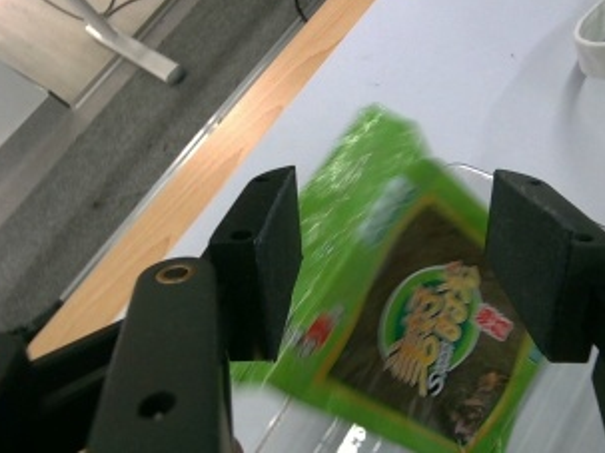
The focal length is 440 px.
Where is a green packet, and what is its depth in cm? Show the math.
Location: (410, 356)
Opposite edges: (362, 425), (457, 183)
Size in pixels = √((457 - 362)² + (425 - 183)²) = 260 px
True size ≈ 10.9 cm
Distance from the camera = focal length × true size / size in pixels = 440 × 10.9 / 260 = 18.4 cm
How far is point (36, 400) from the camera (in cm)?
6.4
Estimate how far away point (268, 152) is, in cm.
32.7
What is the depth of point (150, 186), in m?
1.20
